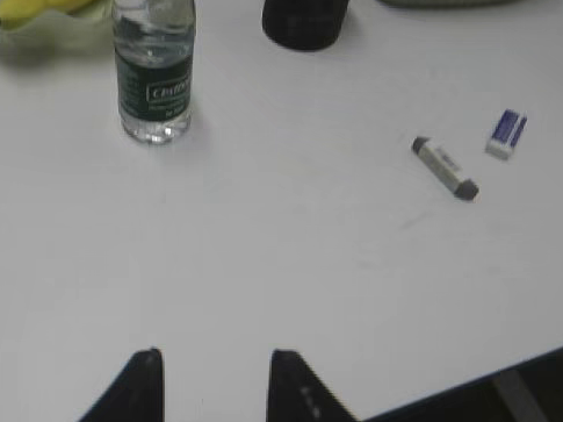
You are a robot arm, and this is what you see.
Input: Straight-line distance from the fingertips of the gripper to the bottle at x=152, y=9: greater than 130 mm? Reply YES or NO.
Output: YES.
Input: With the wrist camera held in place, toward which side should the banana be moved to centre it horizontally in the image?
Output: Right.
Input: Can you tell me whether moving the gripper 960 mm forward would bring its fingertips beyond the banana? Reply YES or NO.
Output: YES.
Input: Up or down: which image direction moves the gripper toward the banana?
Output: Up.
